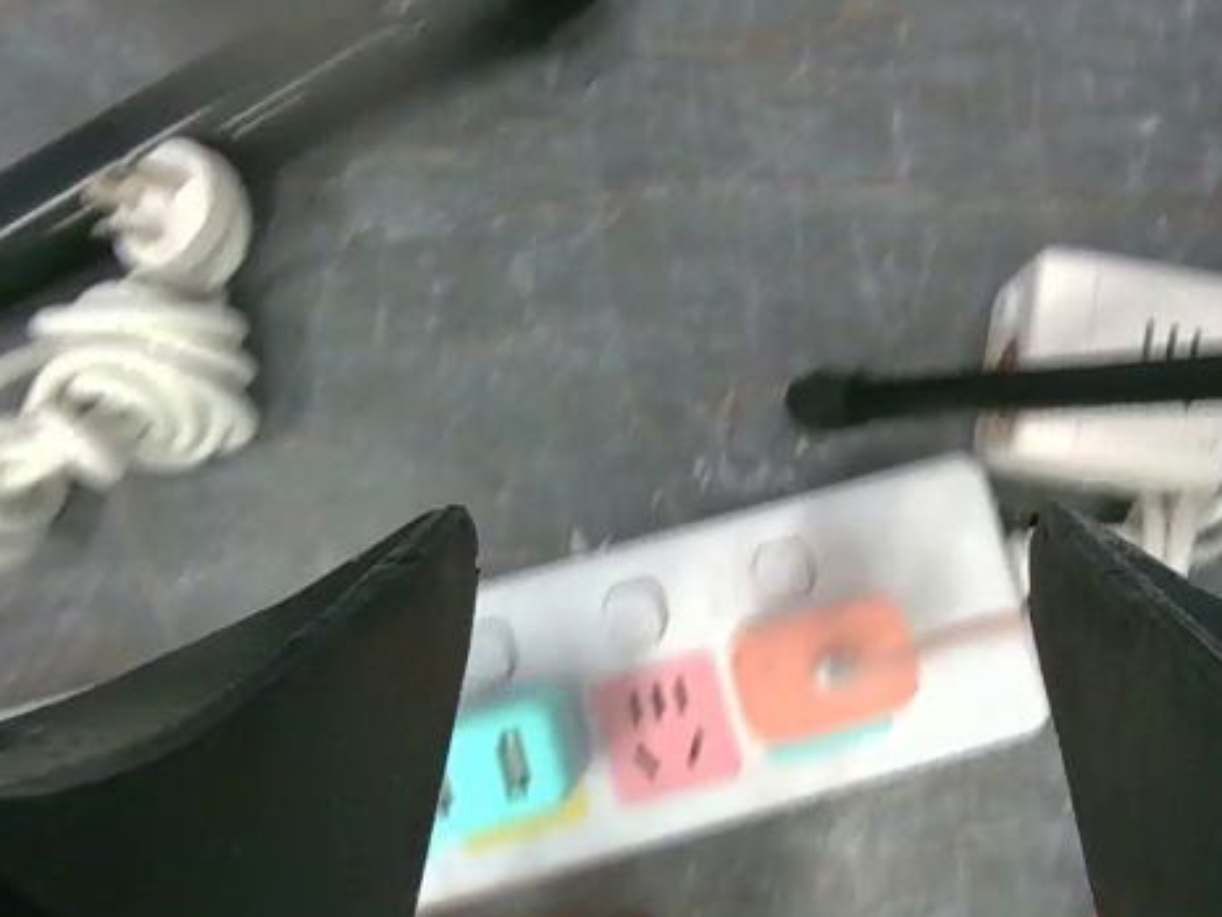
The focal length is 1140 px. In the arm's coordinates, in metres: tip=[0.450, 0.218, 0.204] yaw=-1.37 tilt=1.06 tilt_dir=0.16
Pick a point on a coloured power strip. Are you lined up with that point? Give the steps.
Coloured power strip: at (708, 673)
Spot straight below the gripper: (722, 566)
Error right in the picture ≈ -0.004 m
Error up in the picture ≈ -0.028 m
Picture right, in the arm's axes = (cos(yaw), sin(yaw)) = (cos(-1.37), sin(-1.37)) = (0.199, -0.980)
Picture up, in the arm's axes = (-sin(yaw), cos(yaw)) = (0.980, 0.199)
Move = error right × picture right + error up × picture up = -0.004 × (0.199, -0.980) + (-0.028) × (0.980, 0.199) = (-0.028, -0.002) m
Target = tip + move = (0.450, 0.218) + (-0.028, -0.002) = (0.422, 0.216) m
Distance to move = √((-0.028)² + (-0.002)²) = 0.028 m
Lined up (within 0.02 m)? 0.028 ≥ 0.02, so no
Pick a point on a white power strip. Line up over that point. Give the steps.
White power strip: at (1089, 306)
Spot straight below the gripper: (722, 566)
Error right in the picture ≈ 0.094 m
Error up in the picture ≈ 0.066 m
Picture right, in the arm's axes = (cos(yaw), sin(yaw)) = (cos(-1.37), sin(-1.37)) = (0.199, -0.980)
Picture up, in the arm's axes = (-sin(yaw), cos(yaw)) = (0.980, 0.199)
Move = error right × picture right + error up × picture up = 0.094 × (0.199, -0.980) + 0.066 × (0.980, 0.199) = (0.083, -0.079) m
Target = tip + move = (0.450, 0.218) + (0.083, -0.079) = (0.533, 0.139) m
Distance to move = √(0.083² + (-0.079)²) = 0.115 m
Lined up before the move (within 0.02 m)? 0.115 ≥ 0.02, so no
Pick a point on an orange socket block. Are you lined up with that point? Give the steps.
Orange socket block: at (826, 666)
Spot straight below the gripper: (722, 566)
Error right in the picture ≈ 0.024 m
Error up in the picture ≈ -0.024 m
Picture right, in the arm's axes = (cos(yaw), sin(yaw)) = (cos(-1.37), sin(-1.37)) = (0.199, -0.980)
Picture up, in the arm's axes = (-sin(yaw), cos(yaw)) = (0.980, 0.199)
Move = error right × picture right + error up × picture up = 0.024 × (0.199, -0.980) + (-0.024) × (0.980, 0.199) = (-0.019, -0.028) m
Target = tip + move = (0.450, 0.218) + (-0.019, -0.028) = (0.431, 0.190) m
Distance to move = √((-0.019)² + (-0.028)²) = 0.034 m
Lined up (within 0.02 m)? 0.034 ≥ 0.02, so no
